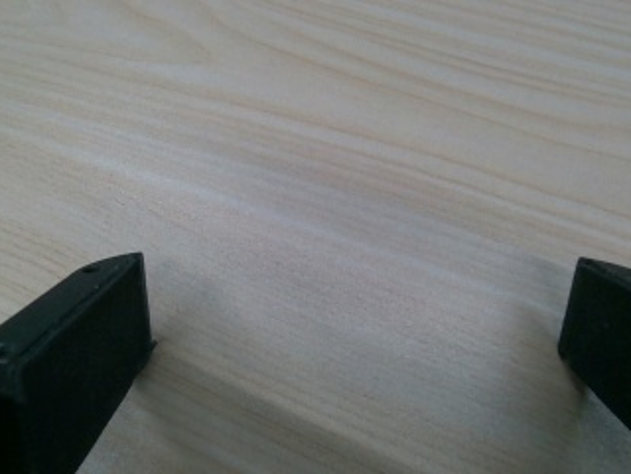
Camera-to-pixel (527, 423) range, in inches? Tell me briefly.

The camera is 3.7 in from pixel (527, 423).

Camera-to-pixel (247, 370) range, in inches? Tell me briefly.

Approximately 3.9 in.

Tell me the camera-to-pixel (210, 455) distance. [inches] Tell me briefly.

Roughly 3.6 in.

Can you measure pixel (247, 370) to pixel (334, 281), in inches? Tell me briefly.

approx 1.2 in

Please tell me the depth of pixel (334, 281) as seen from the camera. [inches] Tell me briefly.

That's 4.2 in.

